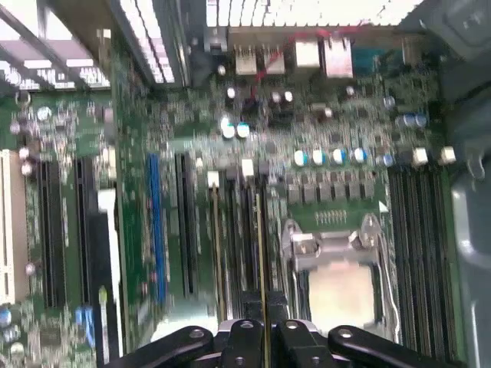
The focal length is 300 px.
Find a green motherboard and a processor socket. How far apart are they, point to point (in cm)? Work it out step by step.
Green motherboard: pixel (154, 153), depth ≈ 19.3 cm
Processor socket: pixel (337, 284), depth ≈ 19.7 cm
Offset in the image plane ≈ 14.5 cm
Depth offset = 19.7 − 19.3 = 0.4 cm
Straight-line distance = √(offset in the image plane² + depth offset²) = √(14.5² + 0.4²) = 14.5 cm
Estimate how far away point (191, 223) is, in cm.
19.5
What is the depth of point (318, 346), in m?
0.095
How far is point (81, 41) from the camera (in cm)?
13.2
